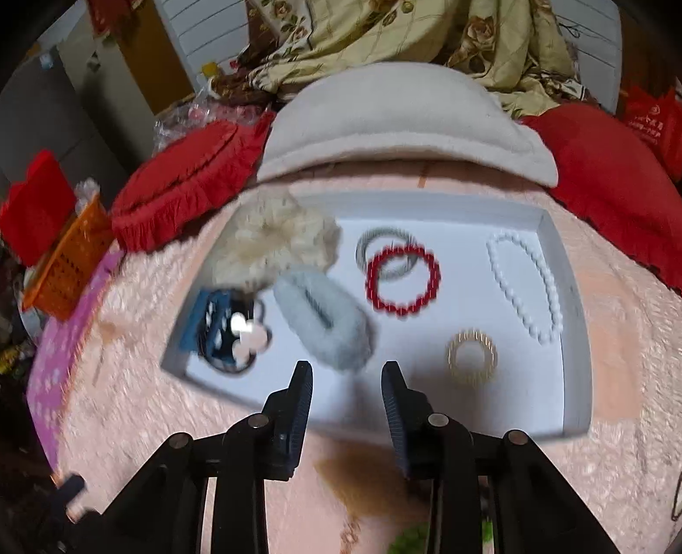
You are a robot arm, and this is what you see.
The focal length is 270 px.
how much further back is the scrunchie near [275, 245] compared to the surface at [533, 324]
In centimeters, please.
7
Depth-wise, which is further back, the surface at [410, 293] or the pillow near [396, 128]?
pillow near [396, 128]
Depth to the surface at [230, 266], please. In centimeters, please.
24
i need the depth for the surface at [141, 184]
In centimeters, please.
34
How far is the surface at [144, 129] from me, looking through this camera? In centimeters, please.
104
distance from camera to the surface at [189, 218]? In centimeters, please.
30
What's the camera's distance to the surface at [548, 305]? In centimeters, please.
18
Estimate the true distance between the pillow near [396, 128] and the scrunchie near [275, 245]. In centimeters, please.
19
